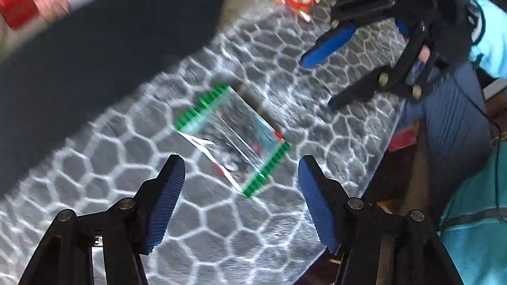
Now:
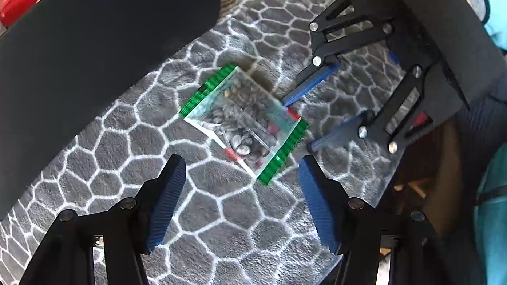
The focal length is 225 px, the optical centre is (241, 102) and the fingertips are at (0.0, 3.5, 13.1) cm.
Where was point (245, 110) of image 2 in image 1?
[234, 129]
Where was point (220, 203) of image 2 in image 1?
[203, 213]
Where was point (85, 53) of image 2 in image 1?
[86, 66]
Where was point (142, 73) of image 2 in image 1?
[135, 83]
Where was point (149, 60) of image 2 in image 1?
[143, 72]
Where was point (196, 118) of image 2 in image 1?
[189, 132]
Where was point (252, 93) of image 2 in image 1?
[241, 114]
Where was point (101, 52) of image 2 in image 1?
[102, 66]
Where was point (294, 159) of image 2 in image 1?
[272, 178]
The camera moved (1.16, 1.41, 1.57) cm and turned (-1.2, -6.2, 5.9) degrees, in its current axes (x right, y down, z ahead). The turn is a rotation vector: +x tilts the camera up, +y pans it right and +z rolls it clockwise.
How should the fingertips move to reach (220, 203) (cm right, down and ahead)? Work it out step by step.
Match in image 1: (203, 213)
Lens distortion: too large to triangulate
Depth by eye: about 15.3 cm
Right of the camera: about -1.5 cm
Down from the camera: about 7.4 cm
From the fingertips = (right, down, depth) - fingertips = (-1.5, 7.4, 15.3) - (0.0, 3.5, 13.1) = (-1.5, 3.9, 2.2) cm
Between the fingers? no
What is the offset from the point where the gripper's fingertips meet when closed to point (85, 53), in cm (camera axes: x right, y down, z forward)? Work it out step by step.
Match in image 1: (86, 66)
Lens distortion: too large to triangulate
Depth by eye: about 11.8 cm
Right of the camera: about -10.1 cm
Down from the camera: about -3.2 cm
From the fingertips = (right, down, depth) - fingertips = (-10.1, -3.2, 11.8) - (0.0, 3.5, 13.1) = (-10.1, -6.7, -1.3) cm
Between the fingers? no
